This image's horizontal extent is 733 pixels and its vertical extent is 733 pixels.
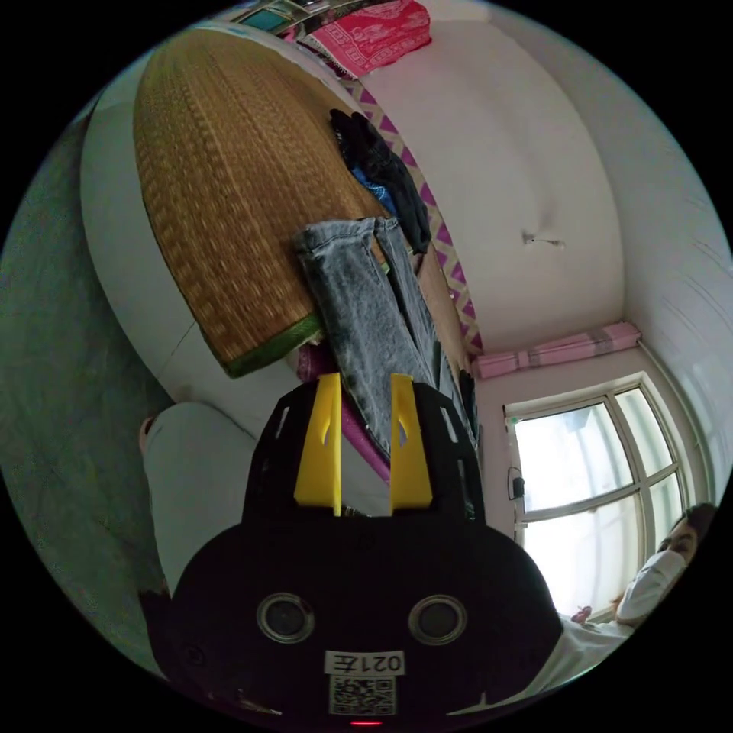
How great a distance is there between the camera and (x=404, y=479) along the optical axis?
6.8cm

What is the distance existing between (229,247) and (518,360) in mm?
2441

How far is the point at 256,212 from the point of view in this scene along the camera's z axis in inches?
4.27

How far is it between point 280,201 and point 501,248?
2169 millimetres

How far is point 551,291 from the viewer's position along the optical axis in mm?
1602

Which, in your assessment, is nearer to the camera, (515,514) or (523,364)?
(515,514)

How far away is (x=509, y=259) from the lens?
1601 millimetres

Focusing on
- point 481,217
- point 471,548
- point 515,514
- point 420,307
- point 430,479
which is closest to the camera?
point 471,548

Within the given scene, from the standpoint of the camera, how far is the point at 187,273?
0.074m

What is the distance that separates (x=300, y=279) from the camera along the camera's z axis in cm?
13.6

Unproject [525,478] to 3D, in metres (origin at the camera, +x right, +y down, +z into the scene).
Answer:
(1.272, 0.860, 1.371)

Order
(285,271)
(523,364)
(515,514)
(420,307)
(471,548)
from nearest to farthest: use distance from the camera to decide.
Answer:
(471,548)
(285,271)
(420,307)
(515,514)
(523,364)

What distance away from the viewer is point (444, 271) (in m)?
1.868

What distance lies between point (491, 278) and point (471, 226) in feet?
1.737

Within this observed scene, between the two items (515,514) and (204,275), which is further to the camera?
(515,514)

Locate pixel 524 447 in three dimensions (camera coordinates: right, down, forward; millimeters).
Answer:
(1364, 651, 1554)

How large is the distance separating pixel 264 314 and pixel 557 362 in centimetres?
256.5

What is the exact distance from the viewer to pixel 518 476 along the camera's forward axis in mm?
1338

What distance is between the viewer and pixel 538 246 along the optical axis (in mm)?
1410

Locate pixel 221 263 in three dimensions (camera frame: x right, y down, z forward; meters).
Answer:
(-0.078, -0.058, 0.089)

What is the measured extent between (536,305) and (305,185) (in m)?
2.421

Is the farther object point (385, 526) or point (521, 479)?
point (521, 479)

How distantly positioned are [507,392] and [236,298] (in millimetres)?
2305
